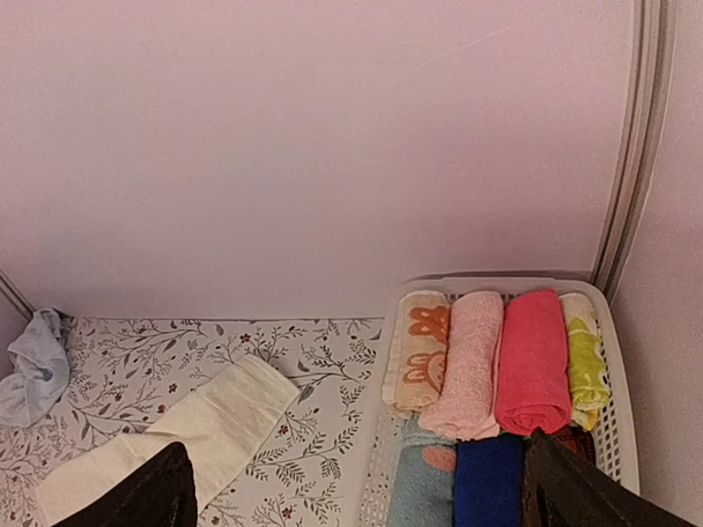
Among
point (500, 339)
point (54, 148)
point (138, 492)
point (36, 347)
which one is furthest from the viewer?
point (36, 347)

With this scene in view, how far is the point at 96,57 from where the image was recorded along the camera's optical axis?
336 mm

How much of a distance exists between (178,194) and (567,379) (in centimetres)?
49.7

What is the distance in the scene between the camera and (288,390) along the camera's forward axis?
0.52 m

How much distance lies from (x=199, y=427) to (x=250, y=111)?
16.10 inches

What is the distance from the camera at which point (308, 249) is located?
0.51m

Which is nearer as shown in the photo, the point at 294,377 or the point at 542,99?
the point at 542,99

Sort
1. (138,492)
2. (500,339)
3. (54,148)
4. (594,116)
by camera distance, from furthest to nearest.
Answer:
(54,148)
(500,339)
(594,116)
(138,492)

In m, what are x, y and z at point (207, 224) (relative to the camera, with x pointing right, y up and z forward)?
(-0.191, 0.051, 0.498)

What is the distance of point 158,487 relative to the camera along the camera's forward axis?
0.245ft

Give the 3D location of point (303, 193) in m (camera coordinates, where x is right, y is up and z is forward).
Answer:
(-0.055, 0.080, 0.445)

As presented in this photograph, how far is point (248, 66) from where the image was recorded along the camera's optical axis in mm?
342

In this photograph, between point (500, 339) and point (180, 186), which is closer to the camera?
point (500, 339)

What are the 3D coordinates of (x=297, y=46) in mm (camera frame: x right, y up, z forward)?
(-50, 200, 325)

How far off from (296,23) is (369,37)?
6.7cm

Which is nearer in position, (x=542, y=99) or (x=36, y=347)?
(x=542, y=99)

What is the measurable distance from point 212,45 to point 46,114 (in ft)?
0.91

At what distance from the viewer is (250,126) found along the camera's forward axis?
0.39m

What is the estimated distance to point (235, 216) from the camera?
48.2 cm

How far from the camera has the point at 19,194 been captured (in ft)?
1.64

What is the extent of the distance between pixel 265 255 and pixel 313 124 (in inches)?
8.31

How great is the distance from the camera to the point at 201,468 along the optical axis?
1.473 feet

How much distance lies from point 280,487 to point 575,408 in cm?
34.9
